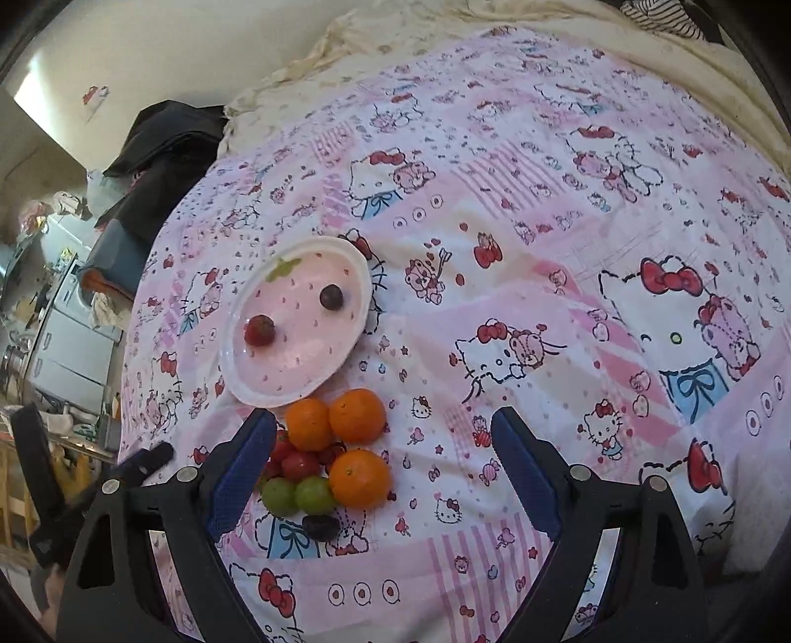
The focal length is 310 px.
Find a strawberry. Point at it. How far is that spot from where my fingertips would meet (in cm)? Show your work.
Where the fingertips would meet: at (385, 413), depth ≈ 12.9 cm
Strawberry: at (259, 330), depth ≈ 31.1 cm
Ahead = object depth − fingertip depth = 31.1 − 12.9 = 18.2 cm
Right of the fingertips ≈ -13.5 cm
Down from the fingertips ≈ -3.6 cm
Total distance = √(ahead² + right² + down²) = √(18.2² + (-13.5)² + (-3.6)²) = 22.9 cm
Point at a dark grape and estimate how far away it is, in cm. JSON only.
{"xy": [331, 297], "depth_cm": 30.2}
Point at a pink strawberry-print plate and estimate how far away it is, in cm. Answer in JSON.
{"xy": [247, 381], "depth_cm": 30.1}
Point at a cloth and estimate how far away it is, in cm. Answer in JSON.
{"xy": [543, 248], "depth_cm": 21.4}
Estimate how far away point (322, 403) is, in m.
0.24
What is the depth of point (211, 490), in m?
0.06
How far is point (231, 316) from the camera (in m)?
0.35
